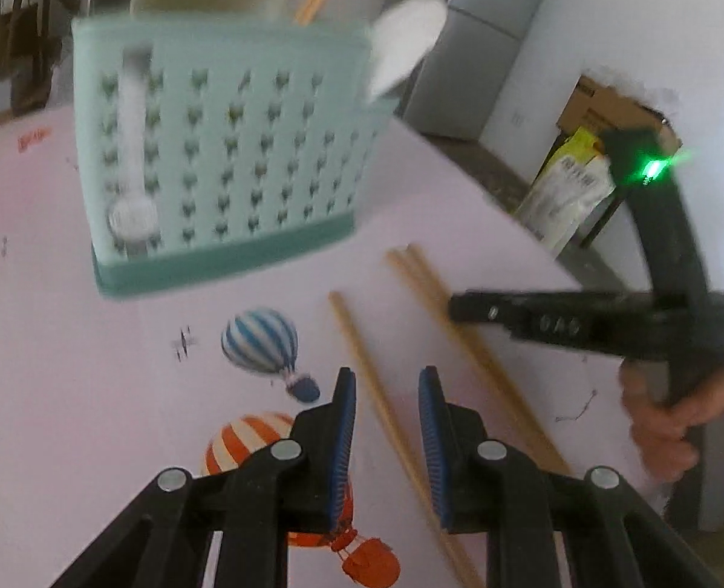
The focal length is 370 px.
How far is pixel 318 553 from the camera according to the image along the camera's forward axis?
11.7cm

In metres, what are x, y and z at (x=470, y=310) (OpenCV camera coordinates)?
(0.060, 0.009, 0.201)

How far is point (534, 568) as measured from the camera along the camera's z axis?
0.043m

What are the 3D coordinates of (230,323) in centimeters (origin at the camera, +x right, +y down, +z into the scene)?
(-6.8, 1.5, 18.2)

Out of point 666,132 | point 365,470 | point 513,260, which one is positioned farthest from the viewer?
point 666,132

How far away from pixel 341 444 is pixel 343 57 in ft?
0.503

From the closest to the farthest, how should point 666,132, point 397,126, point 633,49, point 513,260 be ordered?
point 513,260 < point 397,126 < point 666,132 < point 633,49

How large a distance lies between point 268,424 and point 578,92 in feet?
5.495

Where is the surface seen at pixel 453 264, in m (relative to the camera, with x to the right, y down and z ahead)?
(0.068, -0.022, 0.270)

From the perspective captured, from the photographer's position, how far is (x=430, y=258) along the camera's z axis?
26.8 cm

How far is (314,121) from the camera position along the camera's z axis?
0.538 feet

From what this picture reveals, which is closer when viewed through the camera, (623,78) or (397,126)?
(397,126)

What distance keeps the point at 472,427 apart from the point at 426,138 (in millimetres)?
1954

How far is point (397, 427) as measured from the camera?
166 millimetres

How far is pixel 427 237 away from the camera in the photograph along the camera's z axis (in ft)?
0.941

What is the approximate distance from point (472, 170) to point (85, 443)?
1.865 metres

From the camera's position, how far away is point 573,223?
1.176 metres

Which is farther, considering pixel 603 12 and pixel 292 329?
pixel 603 12

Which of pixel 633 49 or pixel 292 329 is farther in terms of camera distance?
pixel 633 49

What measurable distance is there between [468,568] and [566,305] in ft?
0.414

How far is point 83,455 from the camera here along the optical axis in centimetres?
11.0

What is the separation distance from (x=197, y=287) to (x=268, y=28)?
0.136 m

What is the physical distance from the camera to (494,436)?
0.174 meters
